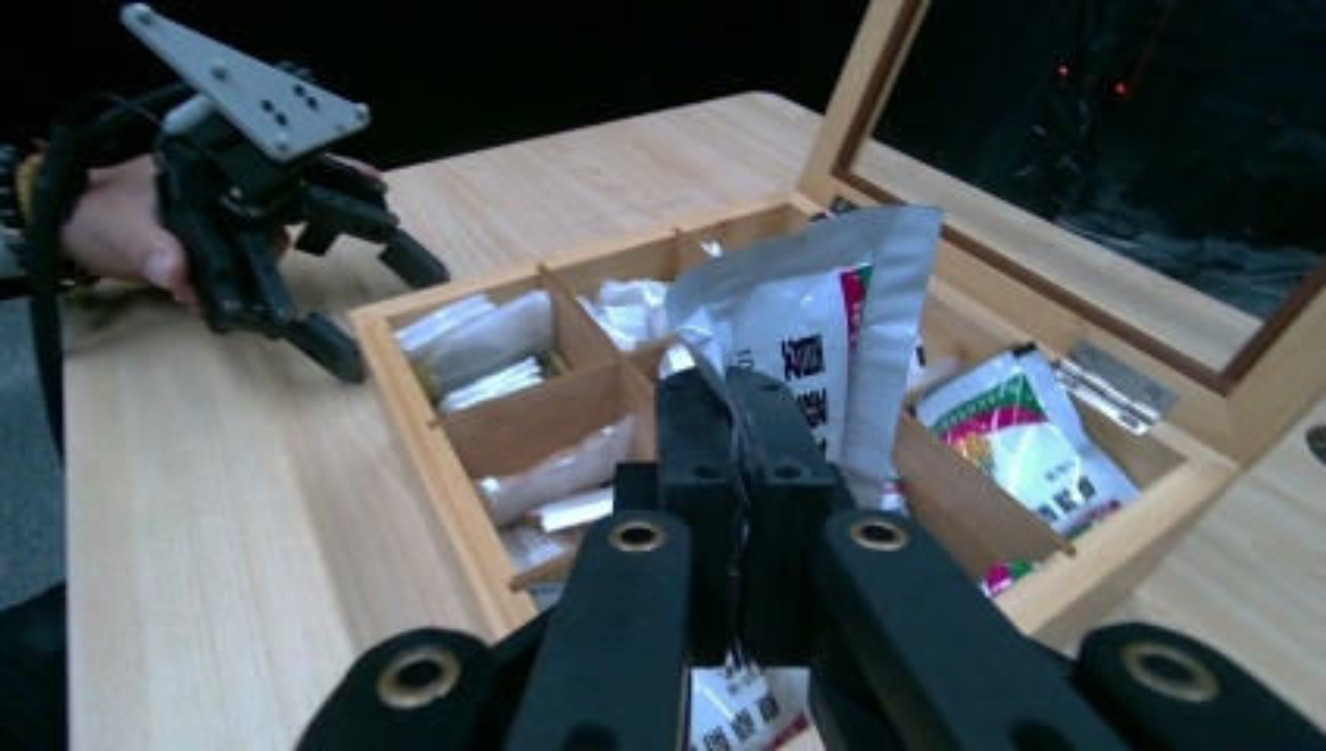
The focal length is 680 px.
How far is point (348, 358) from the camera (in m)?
0.33
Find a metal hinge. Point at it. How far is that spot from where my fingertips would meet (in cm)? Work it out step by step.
Where the fingertips would meet: at (715, 415), depth: about 11.2 cm
Metal hinge: at (1133, 398), depth: about 24.3 cm
Forward = object depth - fingertip depth = 24.3 - 11.2 = 13.1 cm
Right of the fingertips: about 16.1 cm
Down from the fingertips: about 0.2 cm
Distance = sqrt(forward^2 + right^2 + down^2) = sqrt(13.1^2 + 16.1^2 + 0.2^2) = 20.8 cm
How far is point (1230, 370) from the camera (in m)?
0.22
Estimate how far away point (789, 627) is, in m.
0.08
